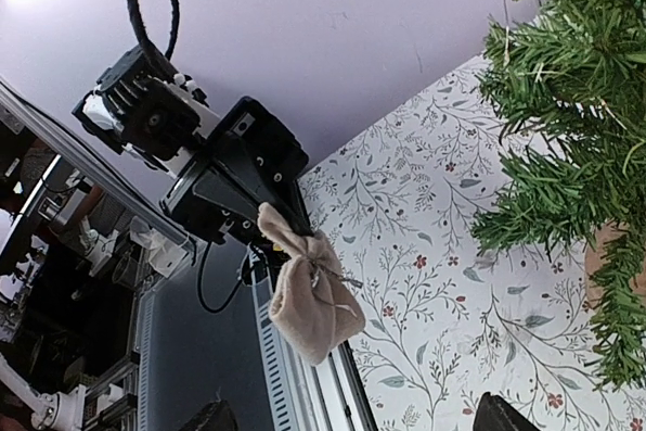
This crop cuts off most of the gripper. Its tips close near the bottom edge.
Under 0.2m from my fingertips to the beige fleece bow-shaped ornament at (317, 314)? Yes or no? yes
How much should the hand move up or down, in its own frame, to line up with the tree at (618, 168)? 0.049m up
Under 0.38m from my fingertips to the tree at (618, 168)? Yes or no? yes
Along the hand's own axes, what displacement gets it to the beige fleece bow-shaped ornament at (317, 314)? 0.017m to the left, 0.027m down, 0.084m forward
